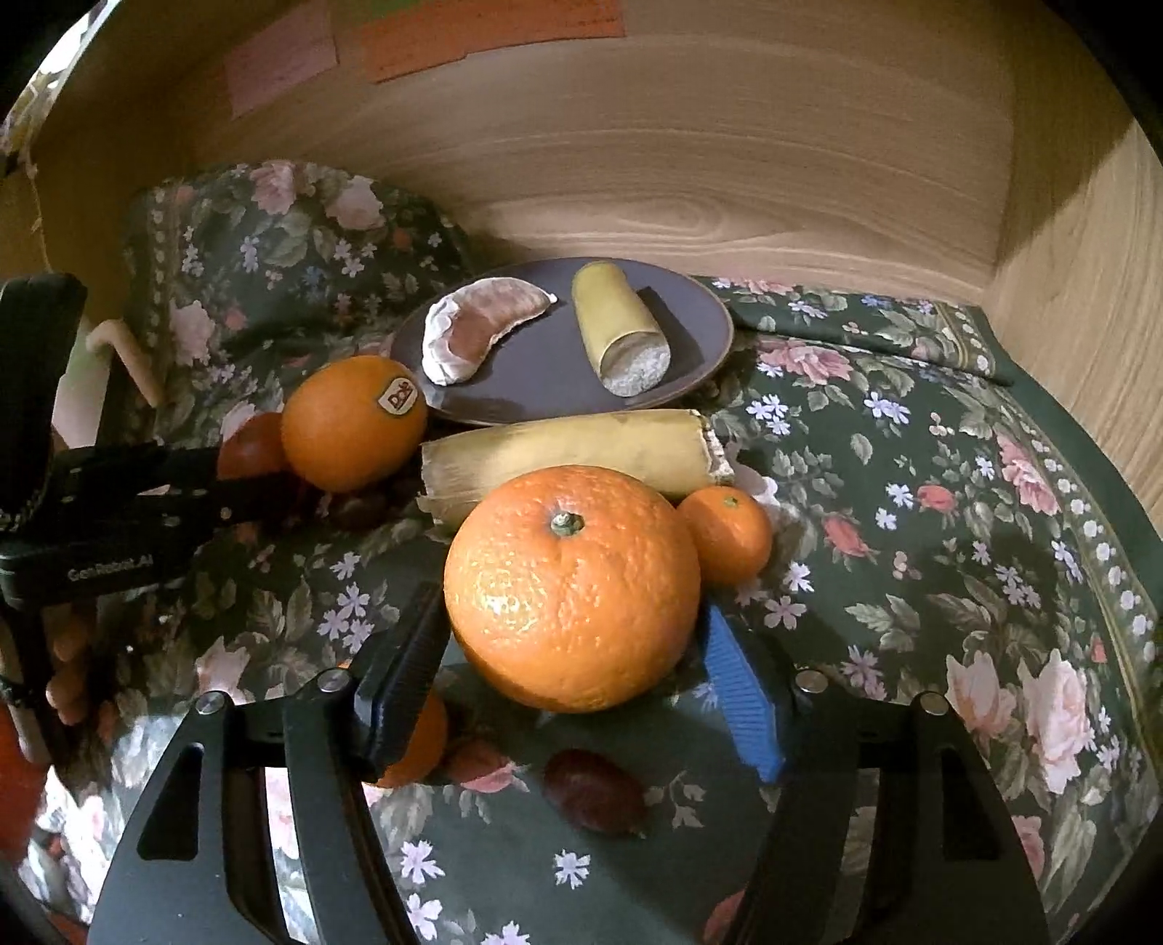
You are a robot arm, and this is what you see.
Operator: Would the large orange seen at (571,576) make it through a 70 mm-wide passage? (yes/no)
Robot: yes
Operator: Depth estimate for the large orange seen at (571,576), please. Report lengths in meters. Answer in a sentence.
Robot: From the lens, the large orange seen at (571,576) is about 0.090 m away.
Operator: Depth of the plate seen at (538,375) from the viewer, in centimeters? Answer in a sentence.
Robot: The range from the camera to the plate seen at (538,375) is 22.7 cm.
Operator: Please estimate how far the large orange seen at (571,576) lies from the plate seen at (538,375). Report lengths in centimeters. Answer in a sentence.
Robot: A string stretched from the large orange seen at (571,576) to the plate seen at (538,375) would measure 15.6 cm.
